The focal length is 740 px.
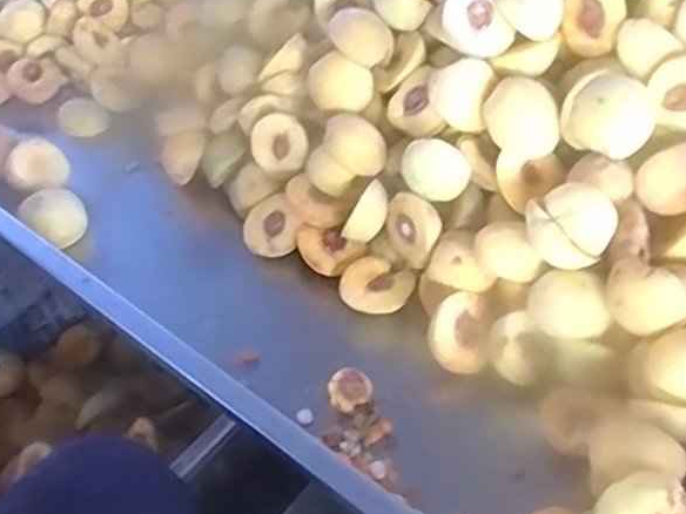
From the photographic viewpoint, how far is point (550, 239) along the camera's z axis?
552mm

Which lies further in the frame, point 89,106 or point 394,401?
point 89,106

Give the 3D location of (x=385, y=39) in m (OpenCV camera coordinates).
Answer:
(0.039, -0.196, 0.681)

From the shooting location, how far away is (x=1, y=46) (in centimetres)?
93.4

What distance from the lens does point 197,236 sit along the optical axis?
0.747m

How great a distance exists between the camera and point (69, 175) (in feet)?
2.609

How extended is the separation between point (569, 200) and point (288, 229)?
26.0 centimetres

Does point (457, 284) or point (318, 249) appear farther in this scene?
point (318, 249)

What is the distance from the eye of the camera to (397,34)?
707mm

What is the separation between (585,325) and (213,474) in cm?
42.0

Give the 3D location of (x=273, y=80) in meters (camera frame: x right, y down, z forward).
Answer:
(-0.067, -0.169, 0.724)

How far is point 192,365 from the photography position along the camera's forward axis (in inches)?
21.87

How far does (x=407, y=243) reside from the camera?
652 mm

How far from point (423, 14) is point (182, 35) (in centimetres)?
39.4

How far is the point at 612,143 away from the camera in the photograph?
23.01 inches

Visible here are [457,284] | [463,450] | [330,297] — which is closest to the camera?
[463,450]

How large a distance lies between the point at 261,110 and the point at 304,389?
0.283 metres

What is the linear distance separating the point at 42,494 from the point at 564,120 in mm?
477

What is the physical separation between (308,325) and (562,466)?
24.3 centimetres

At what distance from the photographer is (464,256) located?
611 mm

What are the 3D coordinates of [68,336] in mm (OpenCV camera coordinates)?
(-351, 102, 957)

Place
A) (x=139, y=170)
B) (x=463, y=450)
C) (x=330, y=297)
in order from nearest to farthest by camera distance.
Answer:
1. (x=463, y=450)
2. (x=330, y=297)
3. (x=139, y=170)

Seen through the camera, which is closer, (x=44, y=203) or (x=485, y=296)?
(x=485, y=296)
